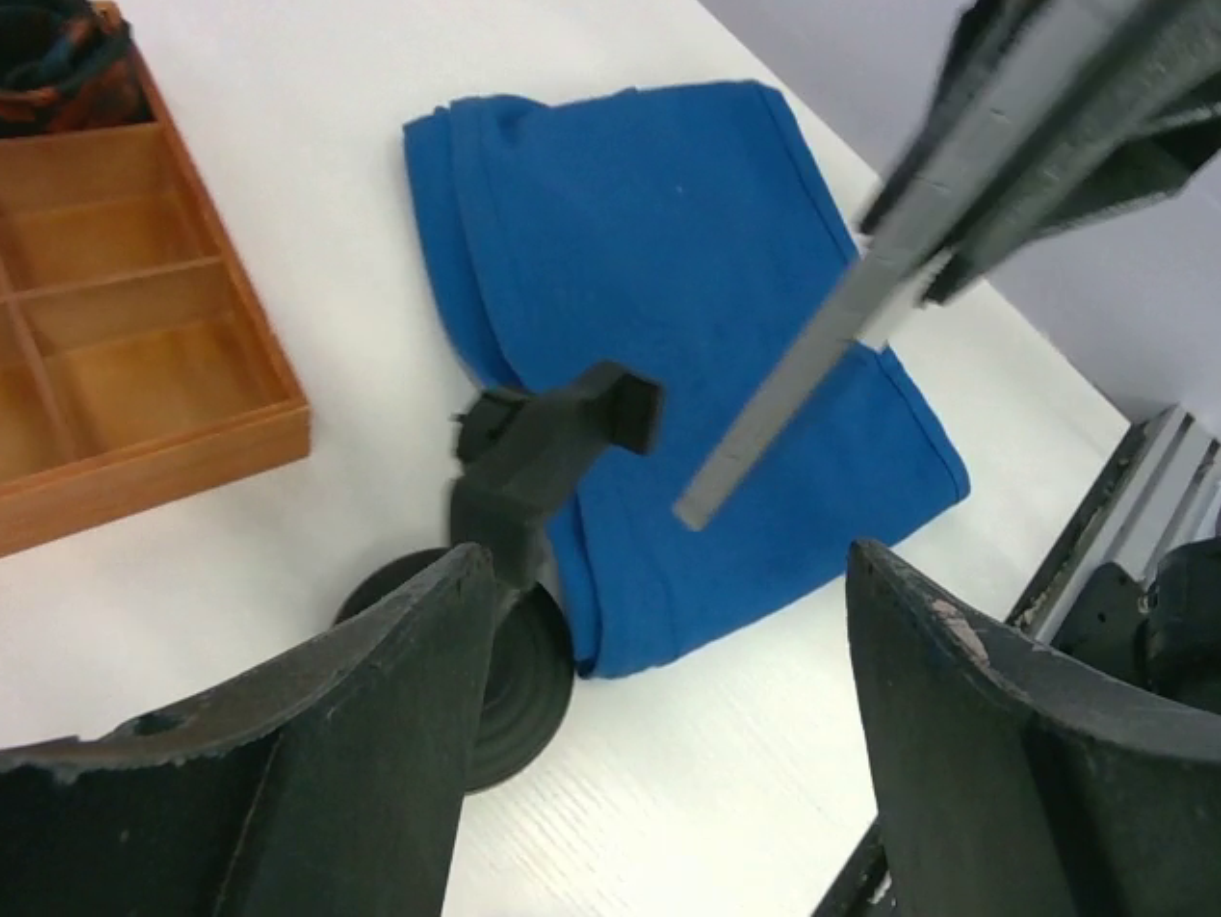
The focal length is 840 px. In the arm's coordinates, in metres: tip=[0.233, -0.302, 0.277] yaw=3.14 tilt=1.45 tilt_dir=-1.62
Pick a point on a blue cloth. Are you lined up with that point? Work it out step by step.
Blue cloth: pixel (628, 222)
Spot straight below the gripper: (459, 802)
Error right in the picture: about 0.052 m
Error up in the picture: about 0.323 m
Picture right, in the arm's axes = (cos(yaw), sin(yaw)) = (cos(3.14), sin(3.14)) = (-1.000, 0.002)
Picture up, in the arm's axes = (-sin(yaw), cos(yaw)) = (-0.002, -1.000)
Move = error right * picture right + error up * picture up = 0.052 * (-1.000, 0.002) + 0.323 * (-0.002, -1.000) = (-0.053, -0.323) m
Goal = tip + move = (0.233, -0.302) + (-0.053, -0.323) = (0.180, -0.625) m
Length of the move = sqrt((-0.053)^2 + (-0.323)^2) = 0.327 m
Lined up (within 0.02 m)? 0.327 >= 0.02, so no
